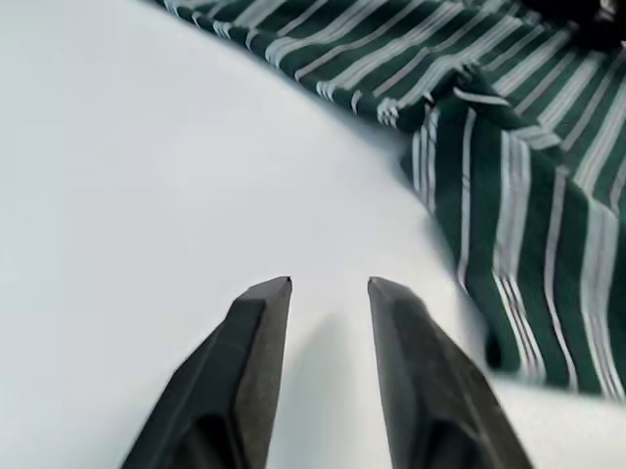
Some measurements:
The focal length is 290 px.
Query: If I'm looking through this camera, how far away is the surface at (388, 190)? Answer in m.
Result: About 0.180m.
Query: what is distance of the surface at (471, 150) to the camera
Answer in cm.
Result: About 16.4cm.
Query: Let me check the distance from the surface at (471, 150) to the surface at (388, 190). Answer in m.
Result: About 0.048m.
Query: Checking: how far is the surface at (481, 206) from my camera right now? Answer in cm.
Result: About 15.9cm.
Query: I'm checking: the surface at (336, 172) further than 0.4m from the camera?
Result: No.
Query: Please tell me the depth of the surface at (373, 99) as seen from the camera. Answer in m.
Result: About 0.196m.
